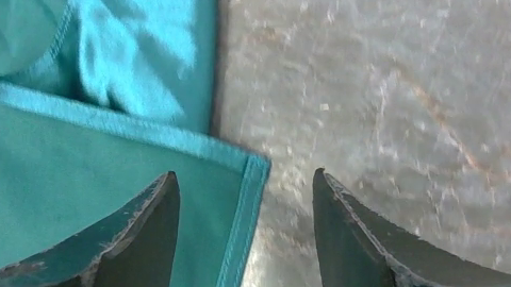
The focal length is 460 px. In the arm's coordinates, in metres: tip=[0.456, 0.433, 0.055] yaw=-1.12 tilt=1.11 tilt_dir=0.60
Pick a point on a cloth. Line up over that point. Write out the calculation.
Cloth: pixel (15, 103)
Spot straight below the gripper: (275, 191)
Offset right in the picture ~ -0.112 m
Offset up in the picture ~ 0.040 m
Picture right, in the arm's axes = (cos(yaw), sin(yaw)) = (cos(-1.12), sin(-1.12)) = (0.436, -0.900)
Picture up, in the arm's axes = (-sin(yaw), cos(yaw)) = (0.900, 0.436)
Move = offset right * picture right + offset up * picture up = -0.112 * (0.436, -0.900) + 0.040 * (0.900, 0.436) = (-0.013, 0.118) m
Target = tip + move = (0.456, 0.433) + (-0.013, 0.118) = (0.443, 0.551) m
Length of the move = sqrt((-0.013)**2 + 0.118**2) = 0.119 m
Lined up to begin with (within 0.02 m)? 0.119 >= 0.02, so no
